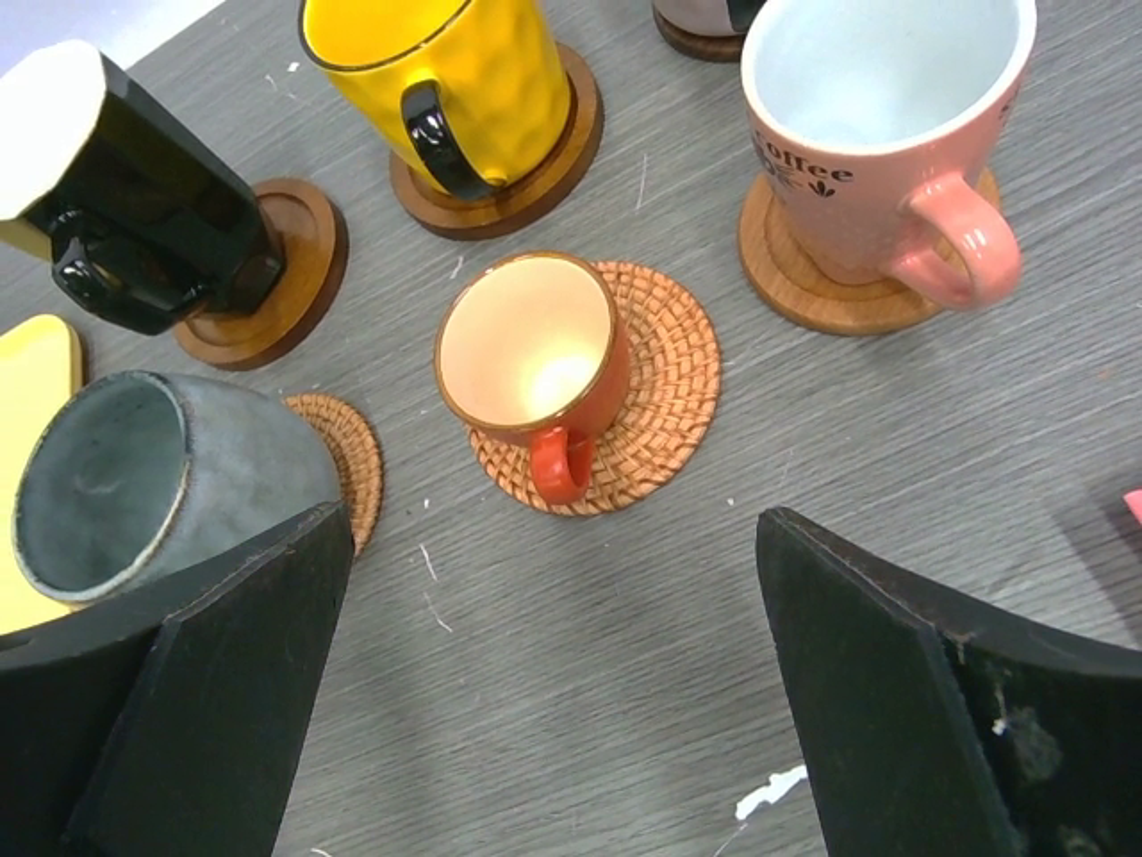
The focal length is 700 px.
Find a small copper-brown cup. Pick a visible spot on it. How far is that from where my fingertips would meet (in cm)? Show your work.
Where the fingertips would meet: pixel (551, 520), depth ≈ 14.9 cm
Small copper-brown cup: pixel (532, 349), depth ≈ 22.7 cm
Ahead = object depth - fingertip depth = 22.7 - 14.9 = 7.8 cm
Right of the fingertips ≈ -0.7 cm
Down from the fingertips ≈ -4.6 cm
Distance = sqrt(ahead^2 + right^2 + down^2) = sqrt(7.8^2 + (-0.7)^2 + (-4.6)^2) = 9.1 cm
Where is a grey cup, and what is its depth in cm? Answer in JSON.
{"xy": [156, 472], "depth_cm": 27.4}
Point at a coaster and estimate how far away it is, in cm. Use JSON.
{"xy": [661, 427], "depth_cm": 25.9}
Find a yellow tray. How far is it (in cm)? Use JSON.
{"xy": [41, 356], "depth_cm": 41.5}
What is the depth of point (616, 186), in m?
0.308
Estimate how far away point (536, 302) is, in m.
0.233
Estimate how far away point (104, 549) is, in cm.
25.3
